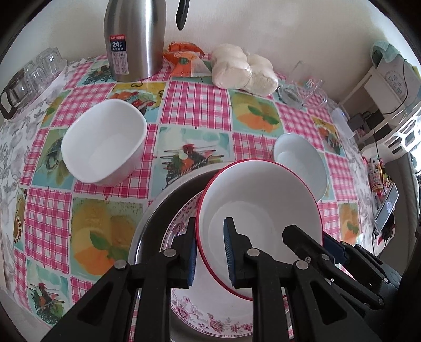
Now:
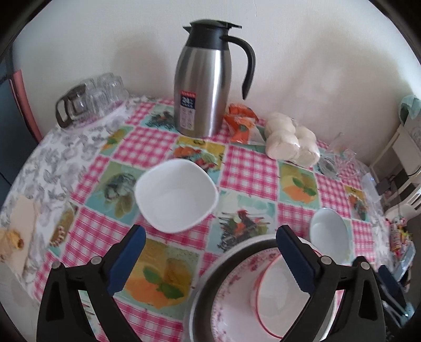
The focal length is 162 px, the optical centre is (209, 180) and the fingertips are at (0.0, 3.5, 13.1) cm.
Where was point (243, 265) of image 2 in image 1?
[187, 207]
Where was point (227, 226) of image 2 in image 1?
[171, 165]
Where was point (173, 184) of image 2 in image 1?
[104, 131]
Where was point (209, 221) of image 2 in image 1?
[150, 163]
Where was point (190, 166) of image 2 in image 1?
[119, 105]
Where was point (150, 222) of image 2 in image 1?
[75, 176]
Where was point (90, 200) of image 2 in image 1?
[35, 177]
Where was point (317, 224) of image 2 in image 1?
[283, 153]
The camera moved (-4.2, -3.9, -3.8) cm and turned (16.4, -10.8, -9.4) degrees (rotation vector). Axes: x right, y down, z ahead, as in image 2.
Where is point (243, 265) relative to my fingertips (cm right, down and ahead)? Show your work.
In image 1: (187, 207)
Lens distortion: too large to triangulate
Depth ≈ 17.8 cm
Right of the camera ≈ 4.2 cm
Down from the camera ≈ 10.4 cm
Offset = (right, down, depth) - fingertips = (4.2, 10.4, 17.8) - (0.0, 3.5, 13.1) = (4.2, 6.9, 4.7) cm
Between the fingers? no
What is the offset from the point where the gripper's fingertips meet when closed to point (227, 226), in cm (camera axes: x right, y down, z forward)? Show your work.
In image 1: (171, 165)
Lens distortion: small
Corrected for the turn = (171, 165) rotated by (-16.4, 10.8, 9.4) degrees = (201, 208)
Parallax in x = 201 - 227 = -26 px
Pixels from centre = 201 - 209 = -8 px
Depth = (focal length * move right - pixels from centre * move ahead) / parallax = (162 * (-4.2) - (-8) * (-3.8)) / (-26) = (-680.4 - 30.4) / (-26) = -710.8 / (-26) = 27.3 cm
Right of the camera ≈ 3.0 cm
Down from the camera ≈ 8.0 cm
Offset = (right, down, depth) - fingertips = (3.0, 8.0, 27.3) - (0.0, 3.5, 13.1) = (3.0, 4.5, 14.2) cm
Between the fingers? no
